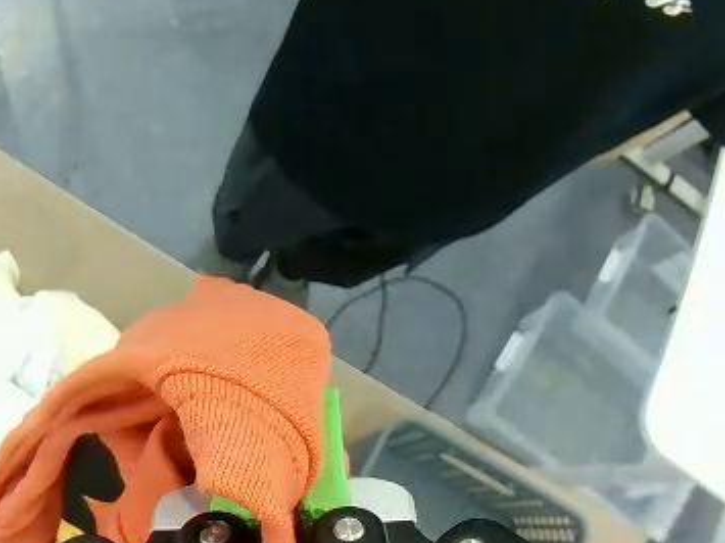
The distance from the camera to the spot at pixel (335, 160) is 75.6 centimetres.
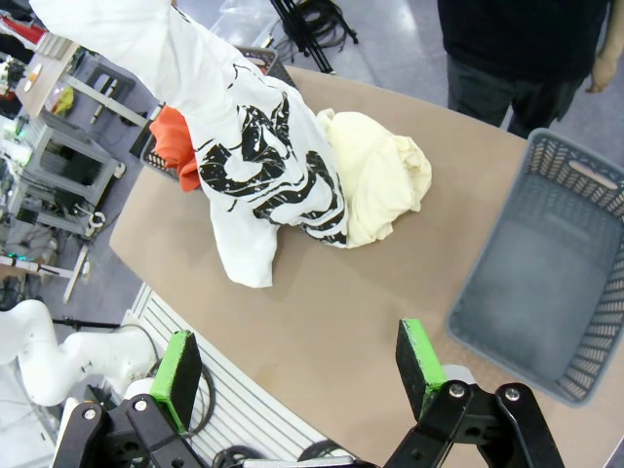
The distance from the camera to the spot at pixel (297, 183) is 39.6 centimetres.
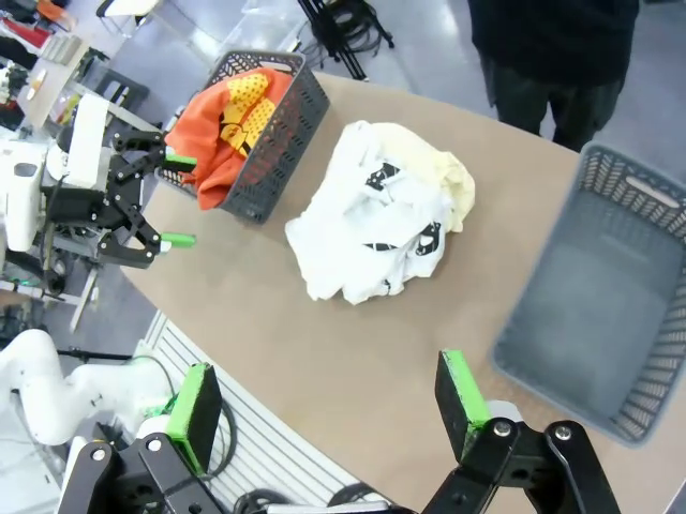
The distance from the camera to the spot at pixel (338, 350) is 59.5 centimetres.
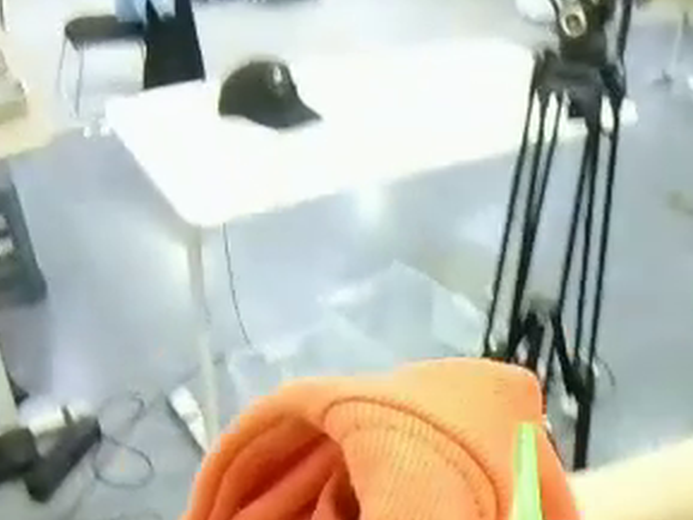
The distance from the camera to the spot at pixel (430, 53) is 230.0 centimetres.
